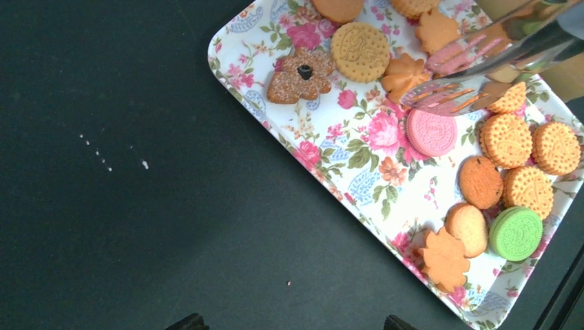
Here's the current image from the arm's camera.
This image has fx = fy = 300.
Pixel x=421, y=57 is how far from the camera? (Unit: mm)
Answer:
250 mm
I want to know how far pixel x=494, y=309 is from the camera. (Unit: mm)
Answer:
230 mm
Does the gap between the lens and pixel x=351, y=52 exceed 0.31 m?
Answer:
no
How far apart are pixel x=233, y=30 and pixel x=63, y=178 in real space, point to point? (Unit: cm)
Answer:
14.2 cm
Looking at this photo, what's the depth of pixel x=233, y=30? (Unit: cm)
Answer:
20.3 cm
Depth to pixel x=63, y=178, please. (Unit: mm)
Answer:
179 mm
